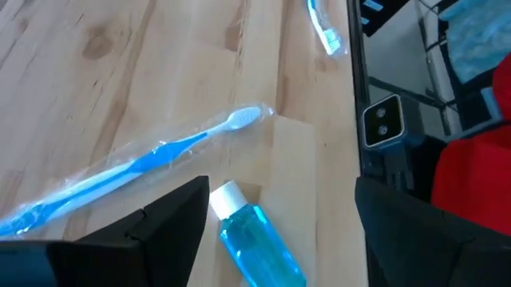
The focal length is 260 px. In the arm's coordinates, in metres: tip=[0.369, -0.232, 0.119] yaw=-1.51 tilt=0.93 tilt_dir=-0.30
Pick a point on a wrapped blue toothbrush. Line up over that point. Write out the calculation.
Wrapped blue toothbrush: pixel (159, 152)
Spot straight below the gripper: (220, 226)
Offset right in the image ≈ -0.046 m
Offset up in the image ≈ 0.047 m
Image right, in the arm's axes = (cos(yaw), sin(yaw)) = (cos(-1.51), sin(-1.51)) = (0.061, -0.998)
Image up, in the arm's axes = (-sin(yaw), cos(yaw)) = (0.998, 0.061)
Move = offset right * image right + offset up * image up = -0.046 * (0.061, -0.998) + 0.047 * (0.998, 0.061) = (0.044, 0.049) m
Goal = tip + move = (0.369, -0.232) + (0.044, 0.049) = (0.413, -0.183) m
Distance to move = sqrt(0.044^2 + 0.049^2) = 0.066 m
Lined up already (within 0.02 m)? 0.066 >= 0.02, so no
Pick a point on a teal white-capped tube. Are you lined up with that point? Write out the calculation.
Teal white-capped tube: pixel (255, 244)
Spot straight below the gripper: (220, 226)
Offset right in the image ≈ 0.025 m
Offset up in the image ≈ -0.011 m
Image right, in the arm's axes = (cos(yaw), sin(yaw)) = (cos(-1.51), sin(-1.51)) = (0.061, -0.998)
Image up, in the arm's axes = (-sin(yaw), cos(yaw)) = (0.998, 0.061)
Move = offset right * image right + offset up * image up = 0.025 * (0.061, -0.998) + (-0.011) * (0.998, 0.061) = (-0.009, -0.026) m
Goal = tip + move = (0.369, -0.232) + (-0.009, -0.026) = (0.360, -0.258) m
Distance to move = sqrt((-0.009)^2 + (-0.026)^2) = 0.028 m
Lined up (within 0.02 m)? 0.028 >= 0.02, so no
